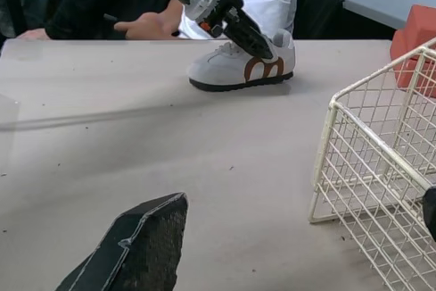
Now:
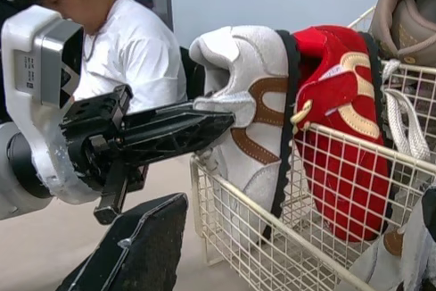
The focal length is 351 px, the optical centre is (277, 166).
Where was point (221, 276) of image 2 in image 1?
[325, 237]
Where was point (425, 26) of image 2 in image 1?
out of view
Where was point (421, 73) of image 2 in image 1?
out of view
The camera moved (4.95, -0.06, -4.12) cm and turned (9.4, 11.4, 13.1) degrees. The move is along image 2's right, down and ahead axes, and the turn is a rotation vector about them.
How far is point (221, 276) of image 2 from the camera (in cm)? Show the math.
Same point in image 1: (325, 237)
Lens distortion: small
With the camera's turn undone = (325, 237) rotated by (-9.4, -11.4, -13.1) degrees = (278, 293)
Parallax in x = 278 - 221 = 57 px
Pixels from centre = 278 - 277 = 1 px
Depth = (focal length × move right - pixels from centre × move ahead) / parallax = (351 × 4.95 - 1 × (-4.12)) / 57 = (1737.45 - (-4.12)) / 57 = 1741.57 / 57 = 30.6 cm
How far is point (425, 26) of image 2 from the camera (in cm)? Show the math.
Same point in image 1: out of view, so can't triangulate
Estimated depth ≈ 23.9 cm
